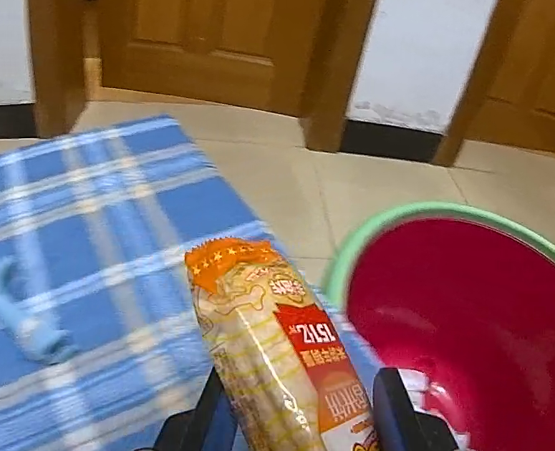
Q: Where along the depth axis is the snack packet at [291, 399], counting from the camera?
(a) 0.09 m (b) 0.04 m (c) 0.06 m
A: (a)
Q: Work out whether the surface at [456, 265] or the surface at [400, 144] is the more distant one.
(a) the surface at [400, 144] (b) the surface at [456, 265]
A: (a)
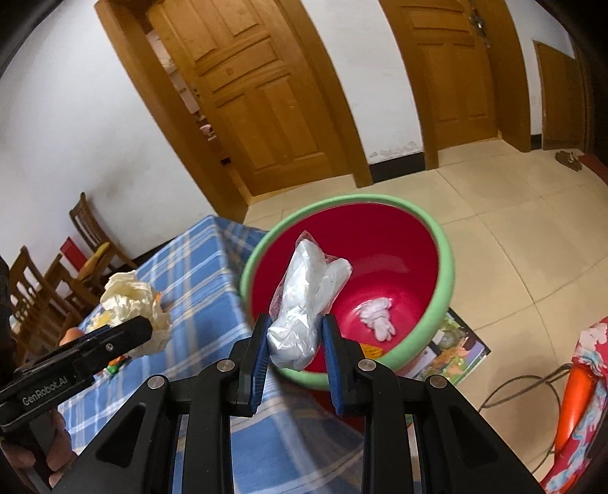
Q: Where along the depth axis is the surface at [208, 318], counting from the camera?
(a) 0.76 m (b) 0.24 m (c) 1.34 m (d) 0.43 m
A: (b)
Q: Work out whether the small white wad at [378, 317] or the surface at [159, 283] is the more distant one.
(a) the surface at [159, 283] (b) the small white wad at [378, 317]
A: (b)
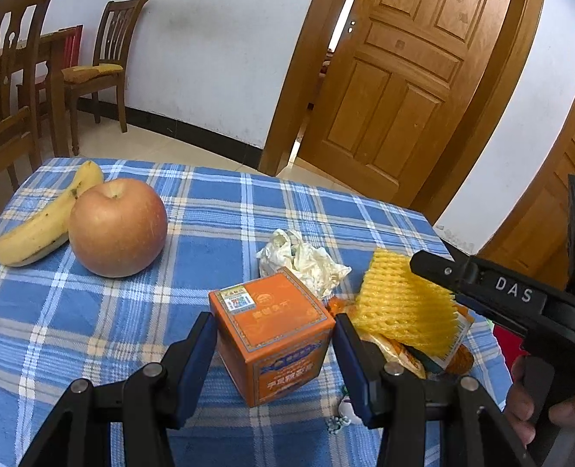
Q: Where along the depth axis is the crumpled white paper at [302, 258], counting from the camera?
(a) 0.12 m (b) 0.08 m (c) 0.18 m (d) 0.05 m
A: (c)
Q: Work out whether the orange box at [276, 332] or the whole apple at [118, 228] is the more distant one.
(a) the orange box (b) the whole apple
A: (b)
